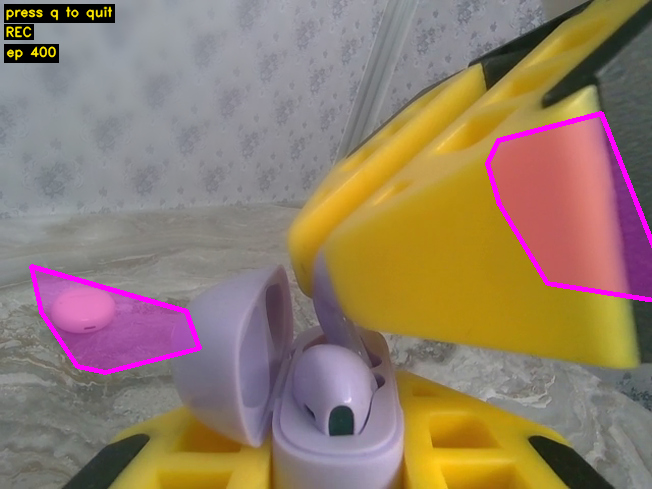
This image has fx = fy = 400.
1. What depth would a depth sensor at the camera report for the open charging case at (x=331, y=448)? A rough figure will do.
52 mm
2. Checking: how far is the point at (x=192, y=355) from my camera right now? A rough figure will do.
55 mm
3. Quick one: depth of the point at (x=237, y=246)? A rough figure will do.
565 mm
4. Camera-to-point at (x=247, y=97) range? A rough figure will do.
636 mm
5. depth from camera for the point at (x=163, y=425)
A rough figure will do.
63 mm
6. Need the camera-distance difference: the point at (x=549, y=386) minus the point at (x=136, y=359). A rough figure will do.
160 mm
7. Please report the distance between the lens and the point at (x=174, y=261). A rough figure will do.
487 mm
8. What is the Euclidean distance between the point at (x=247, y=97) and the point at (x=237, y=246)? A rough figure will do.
248 mm
